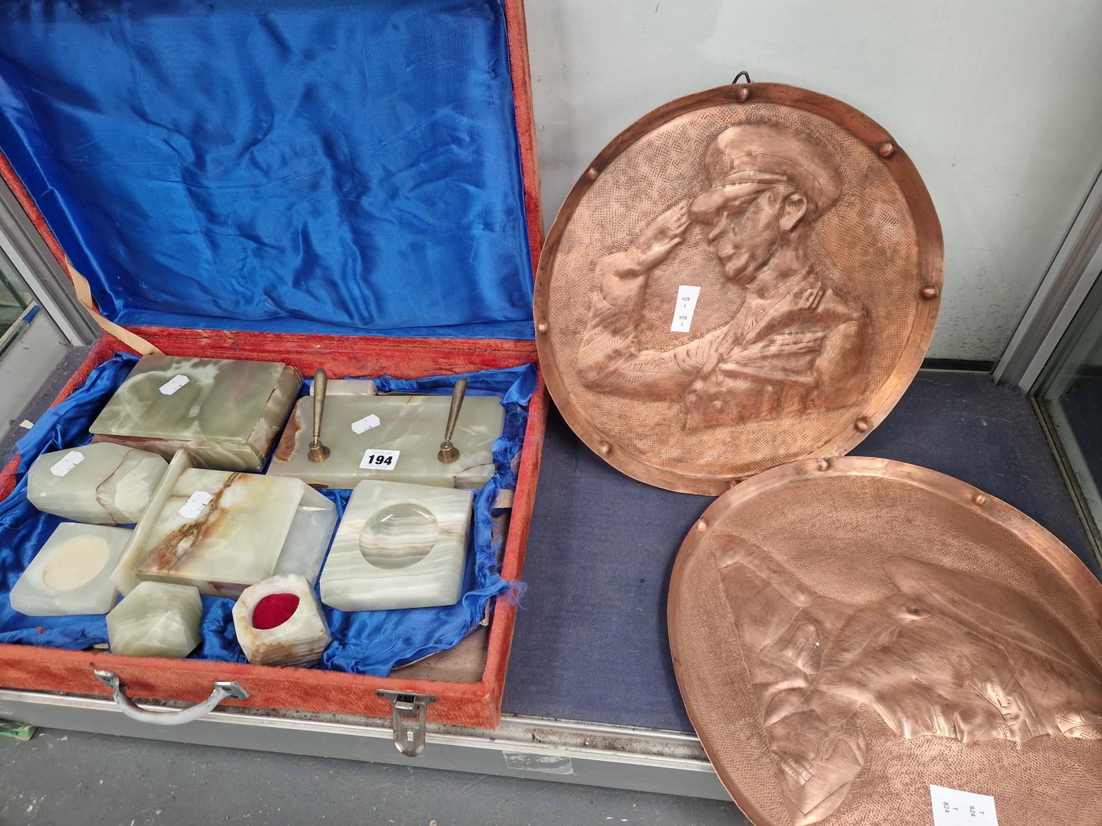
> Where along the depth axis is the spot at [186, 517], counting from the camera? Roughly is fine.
77 centimetres or so.
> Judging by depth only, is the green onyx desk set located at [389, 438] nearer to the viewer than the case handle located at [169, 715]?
No.
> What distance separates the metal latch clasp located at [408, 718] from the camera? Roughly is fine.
It's roughly 68 centimetres from the lens.
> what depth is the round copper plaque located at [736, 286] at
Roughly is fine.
It's roughly 72 centimetres from the lens.
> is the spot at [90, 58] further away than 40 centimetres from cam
Yes.
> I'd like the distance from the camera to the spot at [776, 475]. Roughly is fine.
76 centimetres or so.
